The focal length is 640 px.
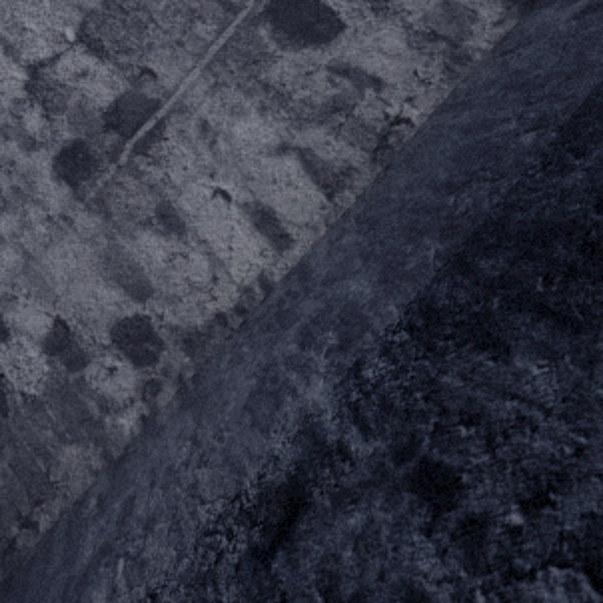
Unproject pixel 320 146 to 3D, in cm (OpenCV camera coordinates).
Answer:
(5, -51, 211)

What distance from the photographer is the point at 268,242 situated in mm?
2088

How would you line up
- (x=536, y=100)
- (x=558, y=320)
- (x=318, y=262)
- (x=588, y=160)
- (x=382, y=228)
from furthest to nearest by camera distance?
(x=318, y=262) → (x=382, y=228) → (x=536, y=100) → (x=588, y=160) → (x=558, y=320)

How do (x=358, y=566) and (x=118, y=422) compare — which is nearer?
(x=358, y=566)

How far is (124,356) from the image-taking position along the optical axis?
2.10 meters

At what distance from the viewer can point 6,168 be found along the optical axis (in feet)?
7.47

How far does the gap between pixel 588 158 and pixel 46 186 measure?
5.74ft

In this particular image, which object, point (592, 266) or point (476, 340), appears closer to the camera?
point (592, 266)

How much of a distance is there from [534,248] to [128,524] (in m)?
1.17

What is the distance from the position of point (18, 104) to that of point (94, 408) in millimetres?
1230

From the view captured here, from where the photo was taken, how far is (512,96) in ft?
5.67

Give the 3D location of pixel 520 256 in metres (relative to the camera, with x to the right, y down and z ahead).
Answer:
(0.38, -0.09, 1.27)

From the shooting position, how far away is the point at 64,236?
7.21ft

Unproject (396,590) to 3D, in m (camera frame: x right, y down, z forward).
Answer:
(0.12, 0.39, 0.96)

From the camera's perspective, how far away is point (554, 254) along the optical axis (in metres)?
1.21

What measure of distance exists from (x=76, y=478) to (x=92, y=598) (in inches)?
23.2

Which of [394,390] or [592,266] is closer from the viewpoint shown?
[592,266]

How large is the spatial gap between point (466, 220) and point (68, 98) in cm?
158

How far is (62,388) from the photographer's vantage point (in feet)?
6.94

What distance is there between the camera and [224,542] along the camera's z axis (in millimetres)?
1319

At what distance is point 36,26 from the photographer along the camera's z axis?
2.35 meters

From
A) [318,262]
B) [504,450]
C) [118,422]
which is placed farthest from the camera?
[118,422]

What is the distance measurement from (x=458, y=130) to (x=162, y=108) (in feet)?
3.34
